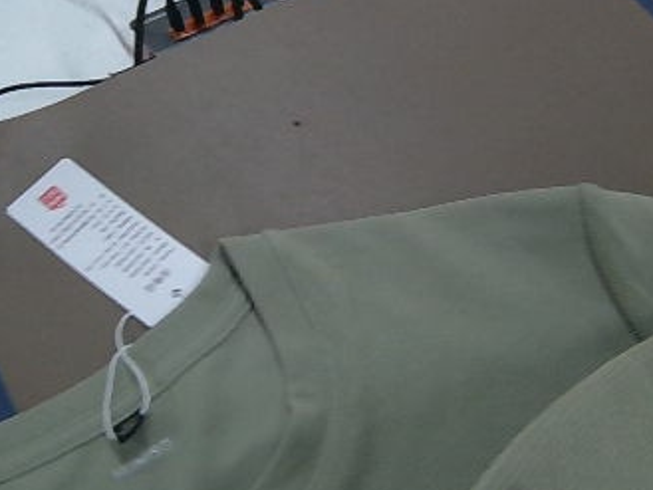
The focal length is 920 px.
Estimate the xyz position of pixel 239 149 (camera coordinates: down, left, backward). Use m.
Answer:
(-0.048, 0.044, -0.461)

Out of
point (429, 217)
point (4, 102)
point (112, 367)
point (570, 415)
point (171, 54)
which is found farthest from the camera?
point (4, 102)

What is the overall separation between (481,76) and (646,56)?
0.091 meters

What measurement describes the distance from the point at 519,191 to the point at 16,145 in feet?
0.828

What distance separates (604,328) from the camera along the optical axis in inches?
16.32

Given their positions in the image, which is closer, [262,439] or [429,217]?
[262,439]

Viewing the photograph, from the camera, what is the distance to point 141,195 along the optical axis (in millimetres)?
447

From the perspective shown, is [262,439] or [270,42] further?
[270,42]

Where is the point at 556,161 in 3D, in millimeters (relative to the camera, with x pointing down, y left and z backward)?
(-42, -115, -459)

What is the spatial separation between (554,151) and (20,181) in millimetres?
266

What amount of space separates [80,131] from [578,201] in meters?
0.251

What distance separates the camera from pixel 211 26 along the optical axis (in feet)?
1.967

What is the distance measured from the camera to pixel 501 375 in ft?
1.323

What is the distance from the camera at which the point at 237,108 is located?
474mm

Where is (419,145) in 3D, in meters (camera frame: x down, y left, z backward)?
(-0.050, -0.047, -0.463)

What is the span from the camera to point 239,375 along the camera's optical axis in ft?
1.323

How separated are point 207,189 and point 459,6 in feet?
0.595

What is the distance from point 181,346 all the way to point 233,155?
0.105m

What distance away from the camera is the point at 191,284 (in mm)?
425

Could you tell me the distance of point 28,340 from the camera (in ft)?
1.349

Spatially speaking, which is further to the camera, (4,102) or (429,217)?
(4,102)

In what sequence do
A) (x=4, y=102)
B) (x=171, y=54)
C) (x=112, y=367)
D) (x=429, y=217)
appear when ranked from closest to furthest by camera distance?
1. (x=112, y=367)
2. (x=429, y=217)
3. (x=171, y=54)
4. (x=4, y=102)

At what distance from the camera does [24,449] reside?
38.7 cm
